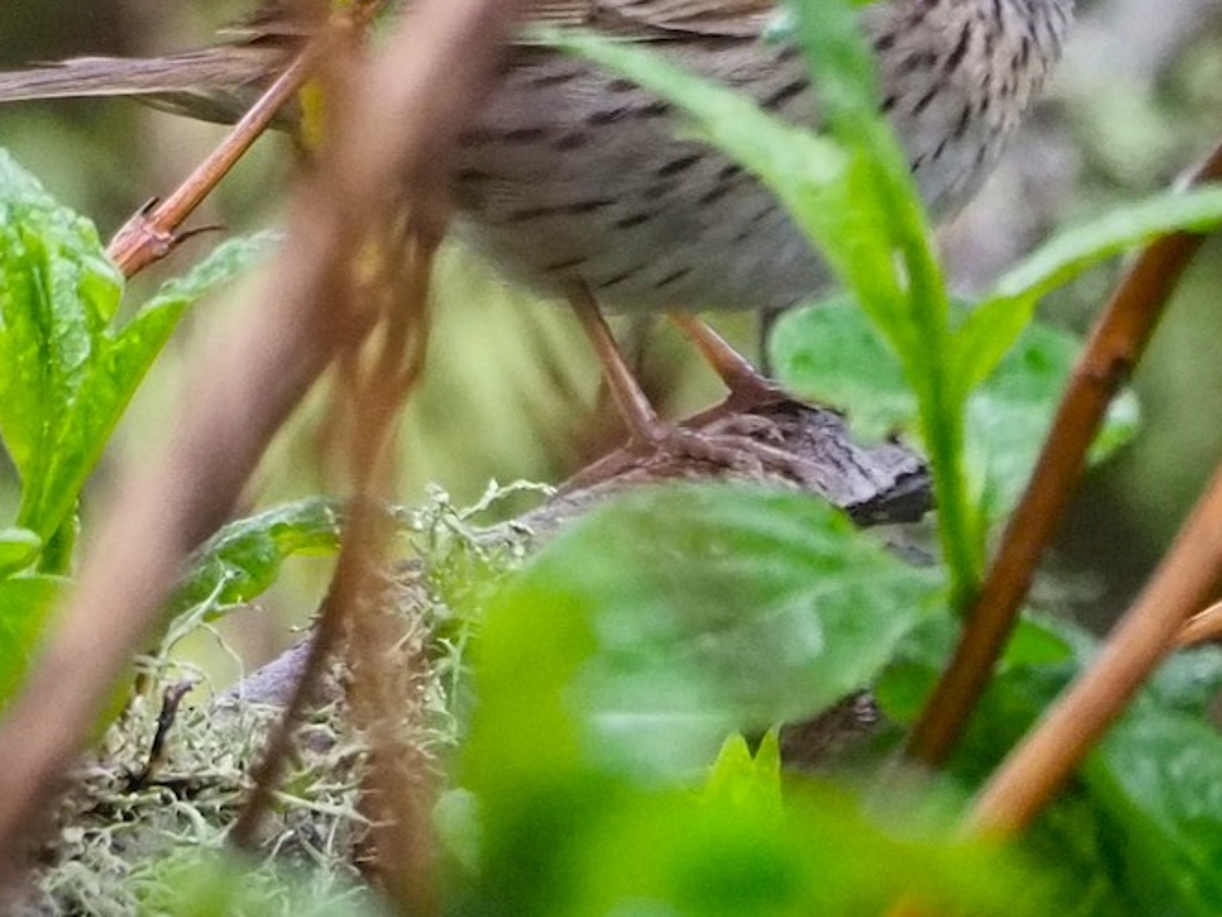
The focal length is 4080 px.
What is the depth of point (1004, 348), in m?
0.379
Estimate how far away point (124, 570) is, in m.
0.321
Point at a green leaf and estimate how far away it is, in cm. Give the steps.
Position in the image: (720, 614)
Opposite edges: (479, 636), (932, 592)
Size in pixels = √((932 - 479)² + (636 - 592)²) = 455 px
True size ≈ 4.1 cm
Distance = focal length × true size / size in pixels = 4080 × 4.1 / 455 = 36.8 cm
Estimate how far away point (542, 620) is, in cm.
33.3
